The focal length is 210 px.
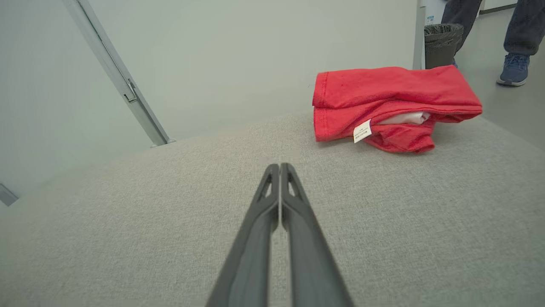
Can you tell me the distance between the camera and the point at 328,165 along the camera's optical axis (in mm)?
269

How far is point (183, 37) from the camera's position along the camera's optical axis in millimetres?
633

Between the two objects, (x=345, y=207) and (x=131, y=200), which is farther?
(x=131, y=200)

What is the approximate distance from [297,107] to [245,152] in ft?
1.539

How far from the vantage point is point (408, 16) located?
0.607 m

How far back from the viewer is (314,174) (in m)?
0.260

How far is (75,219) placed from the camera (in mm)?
324

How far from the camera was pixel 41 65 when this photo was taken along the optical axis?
636 millimetres

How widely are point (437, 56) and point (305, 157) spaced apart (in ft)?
3.535

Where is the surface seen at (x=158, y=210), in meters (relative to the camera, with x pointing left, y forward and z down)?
(0.155, 0.281, 0.078)

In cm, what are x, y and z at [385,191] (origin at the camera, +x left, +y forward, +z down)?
(-11.8, 21.9, 4.1)

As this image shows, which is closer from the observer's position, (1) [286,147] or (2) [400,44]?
(1) [286,147]

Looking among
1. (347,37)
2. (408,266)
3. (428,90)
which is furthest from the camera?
(347,37)

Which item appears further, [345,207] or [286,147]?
[286,147]

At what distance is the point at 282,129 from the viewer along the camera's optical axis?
0.379m

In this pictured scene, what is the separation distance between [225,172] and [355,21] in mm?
608

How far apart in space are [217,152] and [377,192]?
25.4 centimetres

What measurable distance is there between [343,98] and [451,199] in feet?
0.576

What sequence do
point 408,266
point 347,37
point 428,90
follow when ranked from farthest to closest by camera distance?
point 347,37, point 428,90, point 408,266

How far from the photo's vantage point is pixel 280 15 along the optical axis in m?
0.606

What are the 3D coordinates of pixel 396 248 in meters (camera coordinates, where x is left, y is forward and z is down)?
(-0.106, 0.176, 0.082)

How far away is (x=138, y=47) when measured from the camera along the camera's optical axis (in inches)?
25.29

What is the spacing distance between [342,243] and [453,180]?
134mm
